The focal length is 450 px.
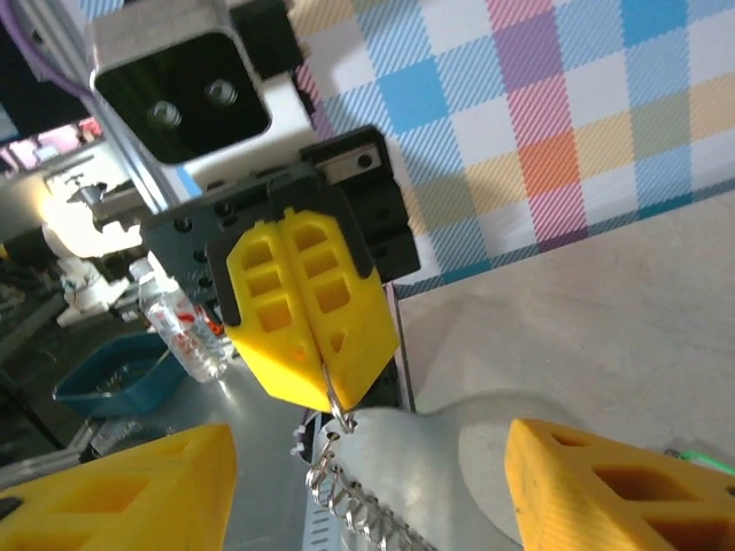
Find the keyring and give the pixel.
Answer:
[358, 501]

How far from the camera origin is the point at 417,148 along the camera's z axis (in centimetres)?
71.0

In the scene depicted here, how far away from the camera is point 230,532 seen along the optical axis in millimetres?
492

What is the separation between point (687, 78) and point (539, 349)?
0.483 meters

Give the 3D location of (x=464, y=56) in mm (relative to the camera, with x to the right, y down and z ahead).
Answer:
(148, -318, 647)

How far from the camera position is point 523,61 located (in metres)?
0.652

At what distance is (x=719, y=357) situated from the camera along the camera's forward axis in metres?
0.458

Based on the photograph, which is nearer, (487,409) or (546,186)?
(487,409)

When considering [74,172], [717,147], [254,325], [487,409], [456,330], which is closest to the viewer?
[254,325]

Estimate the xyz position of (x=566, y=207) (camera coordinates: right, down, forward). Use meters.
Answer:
(0.346, -0.119, 0.761)

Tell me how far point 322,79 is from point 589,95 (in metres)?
0.403

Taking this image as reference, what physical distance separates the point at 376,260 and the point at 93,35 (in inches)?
4.92

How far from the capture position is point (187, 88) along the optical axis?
0.425 ft

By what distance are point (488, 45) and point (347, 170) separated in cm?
57.1

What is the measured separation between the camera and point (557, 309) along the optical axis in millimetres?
607

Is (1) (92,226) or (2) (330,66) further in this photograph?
(1) (92,226)

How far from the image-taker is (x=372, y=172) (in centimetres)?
18.9

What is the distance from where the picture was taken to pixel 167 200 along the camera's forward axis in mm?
727
